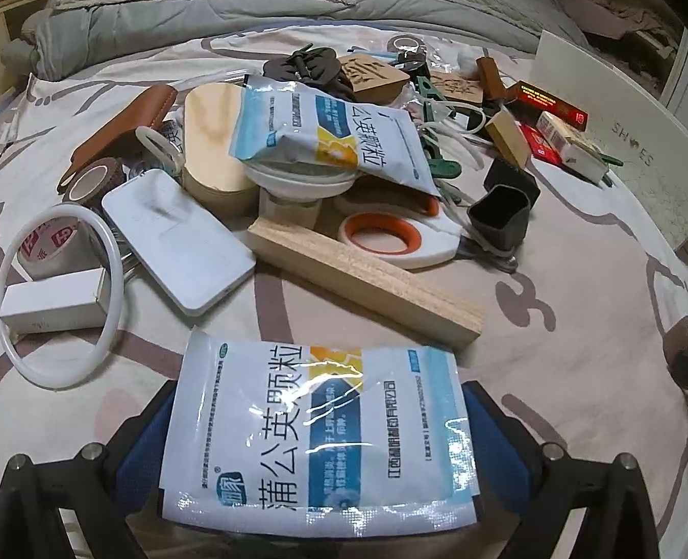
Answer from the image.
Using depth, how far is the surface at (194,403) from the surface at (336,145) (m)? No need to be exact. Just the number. 0.11
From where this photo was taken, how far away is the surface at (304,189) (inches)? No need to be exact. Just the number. 5
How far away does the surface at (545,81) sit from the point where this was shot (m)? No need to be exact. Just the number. 0.30
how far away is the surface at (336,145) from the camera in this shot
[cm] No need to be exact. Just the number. 12
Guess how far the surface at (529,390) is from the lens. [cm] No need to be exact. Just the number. 10
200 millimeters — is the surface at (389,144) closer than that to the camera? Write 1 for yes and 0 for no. 1
